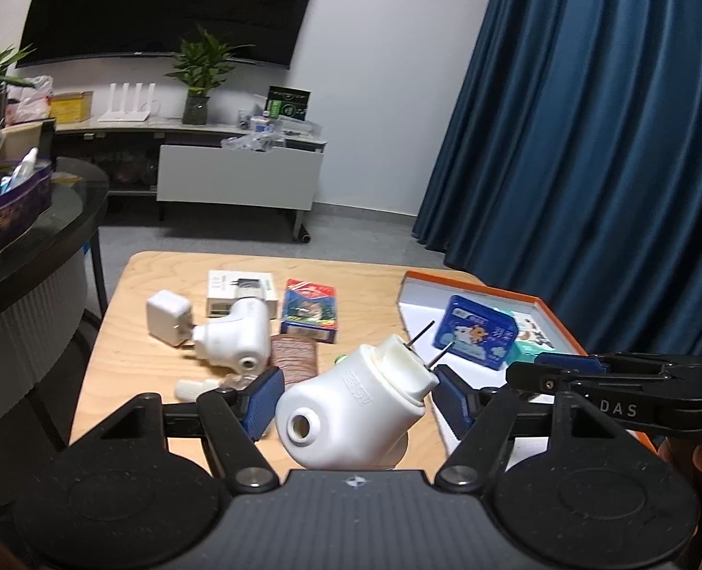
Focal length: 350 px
What's the range from the camera to point (305, 284)? Tell me briefly. Point (305, 284) sits 0.399 m from the camera.
Which is nearer to the camera, would you say: point (189, 184) or point (512, 274)? Use a full sentence. Looking at point (189, 184) and point (512, 274), the camera sits closer to point (189, 184).
distance camera point (465, 237)
Use a full sentence. Seen from the camera, point (465, 237) lies at a depth of 1.539 m.
Give me the depth of point (159, 371). Use a full sentence. The distance from the camera to point (159, 371) comes out to 0.254 m.
Please give distance of point (465, 237) from point (539, 151). Tell me briefly. Going straight from point (465, 237) to point (539, 151) covers 0.535 m.
